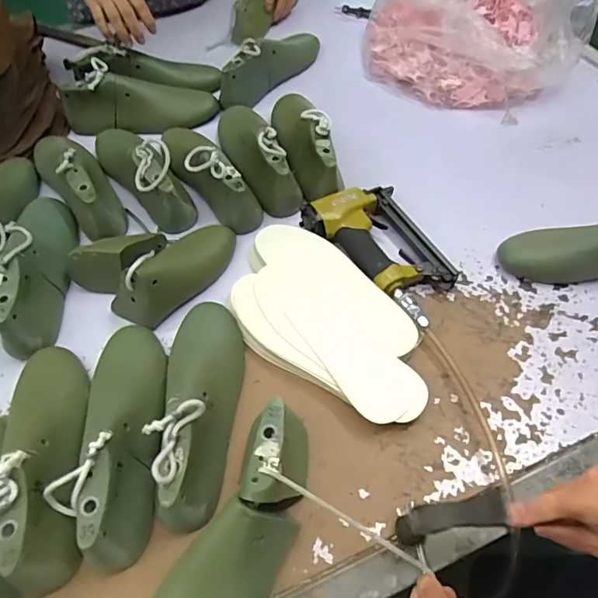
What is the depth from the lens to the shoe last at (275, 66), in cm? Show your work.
Edge pixels: (219, 102), (315, 35)
Physical size across the line of sight: about 21.2 cm
Size in pixels = sqrt((315 - 219)^2 + (102 - 35)^2) = 117 px
Focal length: about 470 px
Depth = focal length * physical size / size in pixels = 470 * 21.2 / 117 = 85.2 cm
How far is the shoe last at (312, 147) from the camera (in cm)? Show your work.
Edge pixels: (288, 93), (332, 193)
Physical size across the line of sight: about 16.9 cm
Size in pixels = sqrt((332 - 288)^2 + (193 - 93)^2) = 109 px
Depth = focal length * physical size / size in pixels = 470 * 16.9 / 109 = 72.9 cm
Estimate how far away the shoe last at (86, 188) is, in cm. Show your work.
Edge pixels: (44, 137), (121, 235)
Physical size across the line of sight: about 18.2 cm
Size in pixels = sqrt((121 - 44)^2 + (235 - 137)^2) = 125 px
Depth = focal length * physical size / size in pixels = 470 * 18.2 / 125 = 68.4 cm
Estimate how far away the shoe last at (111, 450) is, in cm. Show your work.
Edge pixels: (164, 351), (82, 553)
Physical size across the line of sight: about 22.3 cm
Size in pixels = sqrt((164 - 82)^2 + (553 - 351)^2) = 218 px
Depth = focal length * physical size / size in pixels = 470 * 22.3 / 218 = 48.1 cm
